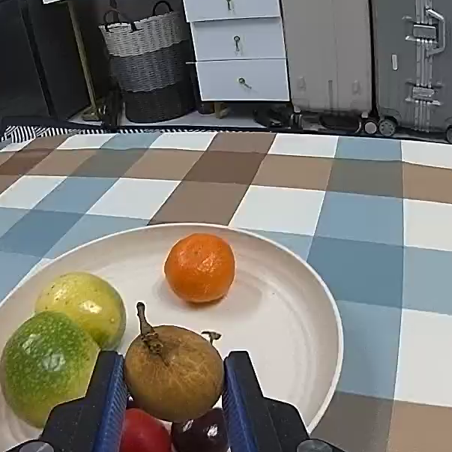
If a flashlight at the green fruit at x=47, y=359 were aimed straight at the small brown pear-like fruit at x=172, y=369, which way across the photo would its beam point, right or left?
Answer: right
Would the NumPy slice img[:, img.shape[1] // 2:] include the green fruit at x=47, y=359?
Answer: no
Sorting objects by depth in ascending order, with depth measured from the camera, which comes last, the green fruit at x=47, y=359 or the small brown pear-like fruit at x=172, y=369?
Answer: the green fruit
